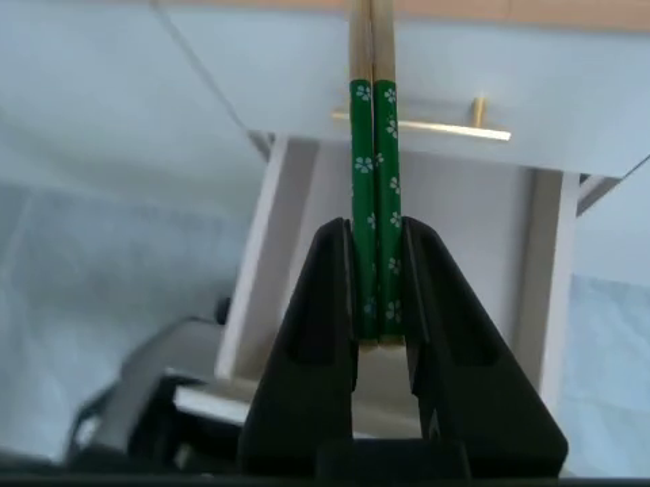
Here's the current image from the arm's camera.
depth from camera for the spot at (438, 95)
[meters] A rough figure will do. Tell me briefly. The camera is 0.34 m from the spot at (438, 95).
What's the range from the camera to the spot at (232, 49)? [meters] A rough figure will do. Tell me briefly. About 0.33 m from the camera.
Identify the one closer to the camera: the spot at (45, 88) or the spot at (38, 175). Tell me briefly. Should be the spot at (45, 88).
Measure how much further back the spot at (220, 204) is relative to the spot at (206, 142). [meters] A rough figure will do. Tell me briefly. Roughly 0.30 m farther from the camera.
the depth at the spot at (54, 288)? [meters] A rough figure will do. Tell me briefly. Maybe 1.14 m.
